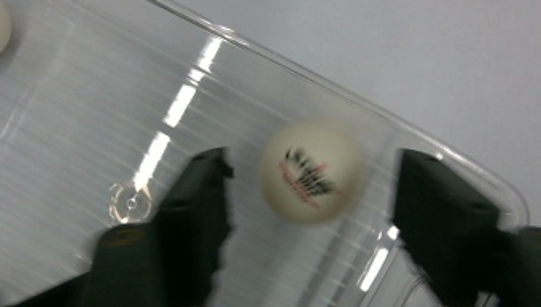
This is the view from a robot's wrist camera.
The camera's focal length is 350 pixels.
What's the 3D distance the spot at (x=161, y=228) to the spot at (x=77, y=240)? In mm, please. around 134 mm
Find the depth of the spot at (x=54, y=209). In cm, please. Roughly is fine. around 18 cm
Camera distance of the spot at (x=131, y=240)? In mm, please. around 68 mm
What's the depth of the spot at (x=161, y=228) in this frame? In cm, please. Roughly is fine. around 7 cm
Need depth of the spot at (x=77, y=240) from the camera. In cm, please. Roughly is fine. around 18 cm
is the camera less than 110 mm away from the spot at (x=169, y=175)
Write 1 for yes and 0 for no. 0
